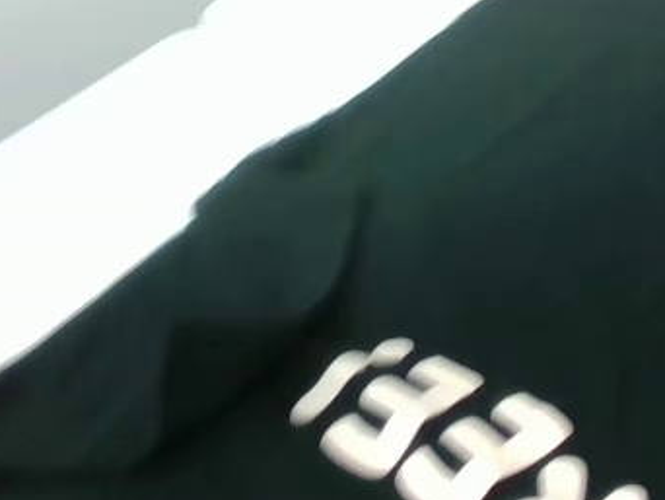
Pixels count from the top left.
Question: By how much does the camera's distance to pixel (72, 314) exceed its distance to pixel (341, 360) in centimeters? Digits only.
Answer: 9.3

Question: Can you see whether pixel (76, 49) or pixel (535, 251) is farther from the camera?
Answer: pixel (76, 49)

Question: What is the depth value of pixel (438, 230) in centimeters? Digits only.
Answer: 49.4

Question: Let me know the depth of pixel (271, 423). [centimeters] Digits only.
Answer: 43.3

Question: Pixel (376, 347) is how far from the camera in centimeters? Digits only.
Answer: 44.4

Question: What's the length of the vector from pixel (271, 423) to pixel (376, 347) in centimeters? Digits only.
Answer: 4.9

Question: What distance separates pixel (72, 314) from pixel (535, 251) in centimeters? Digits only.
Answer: 21.5

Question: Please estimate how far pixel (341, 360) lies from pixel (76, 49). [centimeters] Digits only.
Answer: 48.9

